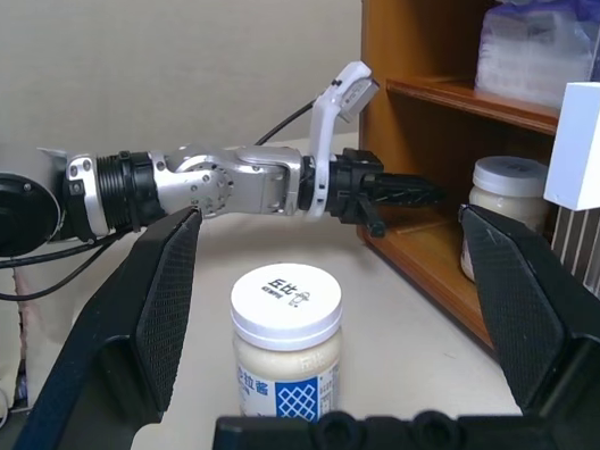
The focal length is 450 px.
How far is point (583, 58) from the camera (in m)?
0.251
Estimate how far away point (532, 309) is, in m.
0.075
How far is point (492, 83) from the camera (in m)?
0.314
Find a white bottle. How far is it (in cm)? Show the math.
Pixel: (286, 303)
Opposite edges: (234, 342), (341, 342)
Size in pixels = 341 - 234 = 107 px
Physical size ≈ 5.4 cm
Distance from the camera = focal length × physical size / size in pixels = 450 × 5.4 / 107 = 22.7 cm
